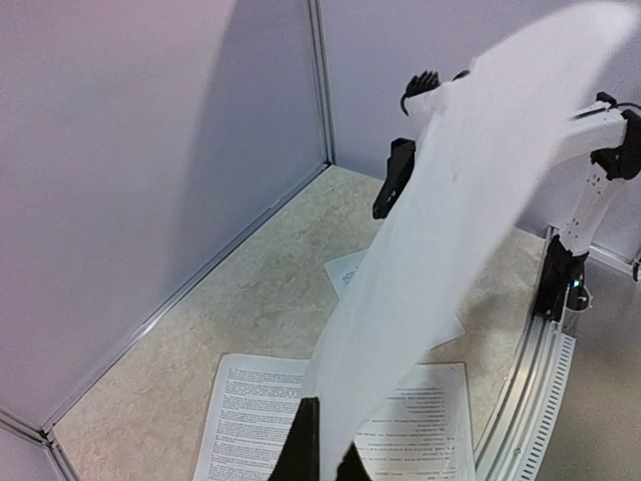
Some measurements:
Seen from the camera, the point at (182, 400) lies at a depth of 58 centimetres.
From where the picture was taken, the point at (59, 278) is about 52 centimetres away.
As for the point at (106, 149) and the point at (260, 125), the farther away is the point at (260, 125).
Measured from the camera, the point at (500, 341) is 60 centimetres away.
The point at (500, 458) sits 44 centimetres from the camera.
